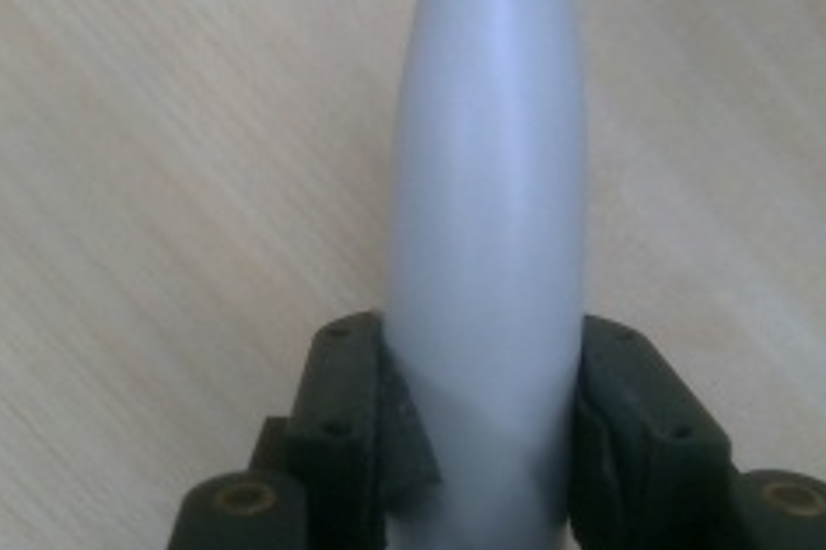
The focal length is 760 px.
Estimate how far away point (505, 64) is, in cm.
8.2
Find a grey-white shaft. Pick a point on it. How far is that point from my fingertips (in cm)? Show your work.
Where the fingertips would meet: at (461, 366), depth ≈ 11.2 cm
Grey-white shaft: at (484, 253), depth ≈ 8.4 cm
Forward = object depth - fingertip depth = 8.4 - 11.2 = -2.8 cm
Right of the fingertips ≈ 0.0 cm
Down from the fingertips ≈ -1.4 cm
Straight-line distance = sqrt(forward^2 + right^2 + down^2) = sqrt((-2.8)^2 + 0.0^2 + (-1.4)^2) = 3.1 cm
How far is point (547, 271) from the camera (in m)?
0.09
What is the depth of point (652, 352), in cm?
9.1
